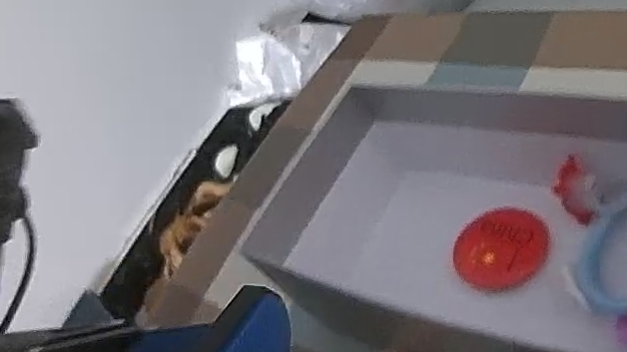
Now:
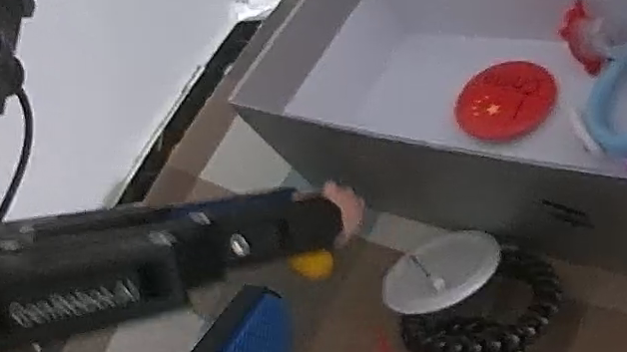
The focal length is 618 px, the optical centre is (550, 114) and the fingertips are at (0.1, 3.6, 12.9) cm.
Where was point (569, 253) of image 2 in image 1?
out of view
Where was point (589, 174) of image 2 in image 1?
out of view
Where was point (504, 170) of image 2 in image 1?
[504, 345]
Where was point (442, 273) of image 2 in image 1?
out of view
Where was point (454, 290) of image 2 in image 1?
out of view
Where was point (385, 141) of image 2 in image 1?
[386, 302]
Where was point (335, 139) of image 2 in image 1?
[344, 300]
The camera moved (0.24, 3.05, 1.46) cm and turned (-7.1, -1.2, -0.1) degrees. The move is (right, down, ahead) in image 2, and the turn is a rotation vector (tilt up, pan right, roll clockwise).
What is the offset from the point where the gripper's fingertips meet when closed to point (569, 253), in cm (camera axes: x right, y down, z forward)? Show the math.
Same point in image 1: out of view, so can't triangulate
Estimated depth ≈ 19.5 cm
Right of the camera = (x - centre x) * depth / focal length = (569 - 550) * 19.5 / 618 = 0.6 cm
Down from the camera = (y - centre y) * depth / focal length = (253 - 114) * 19.5 / 618 = 4.4 cm
From the fingertips = (right, down, depth) - fingertips = (0.6, 4.4, 19.5) - (0.1, 3.6, 12.9) = (0.5, 0.8, 6.6) cm
Would the fingertips close on that exact spot? no
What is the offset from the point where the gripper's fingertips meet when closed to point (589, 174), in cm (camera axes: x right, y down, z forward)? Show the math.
Same point in image 1: out of view, so can't triangulate
Estimated depth ≈ 14.4 cm
Right of the camera = (x - centre x) * depth / focal length = (589 - 550) * 14.4 / 618 = 0.9 cm
Down from the camera = (y - centre y) * depth / focal length = (174 - 114) * 14.4 / 618 = 1.4 cm
From the fingertips = (right, down, depth) - fingertips = (0.9, 1.4, 14.4) - (0.1, 3.6, 12.9) = (0.8, -2.2, 1.5) cm
Would the fingertips close on that exact spot? no
